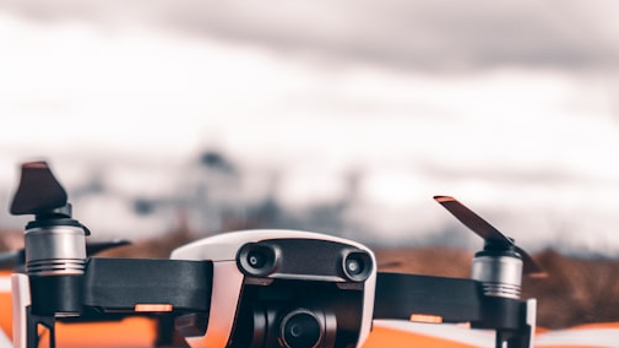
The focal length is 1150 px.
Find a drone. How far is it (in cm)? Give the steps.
Position in the image: (251, 289)
Edges: (12, 275), (535, 304)
Span in pixels = sqrt((535 - 12)^2 + (304 - 275)^2) = 524 px
Real span ≈ 17.6 cm
Distance from the camera = focal length * real span / span in pixels = 1150 * 17.6 / 524 = 38.6 cm
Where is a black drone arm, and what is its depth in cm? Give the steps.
Position in the image: (99, 302)
Edges: (14, 329), (210, 267)
Span in pixels = sqrt((210 - 14)^2 + (329 - 267)^2) = 206 px
Real span ≈ 6.9 cm
Distance from the camera = focal length * real span / span in pixels = 1150 * 6.9 / 206 = 38.5 cm
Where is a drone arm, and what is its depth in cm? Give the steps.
Position in the image: (463, 310)
Edges: (376, 276), (532, 346)
Span in pixels = sqrt((532 - 376)^2 + (346 - 276)^2) = 171 px
Real span ≈ 6.2 cm
Distance from the camera = focal length * real span / span in pixels = 1150 * 6.2 / 171 = 41.7 cm
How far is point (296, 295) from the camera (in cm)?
39.3
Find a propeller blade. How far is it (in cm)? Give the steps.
Position in the image: (488, 232)
Edges: (433, 196), (546, 273)
Span in pixels = sqrt((546 - 433)^2 + (273 - 196)^2) = 137 px
Real span ≈ 5.0 cm
Distance from the camera = focal length * real span / span in pixels = 1150 * 5.0 / 137 = 42.0 cm
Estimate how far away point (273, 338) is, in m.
0.39
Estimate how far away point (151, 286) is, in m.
0.38
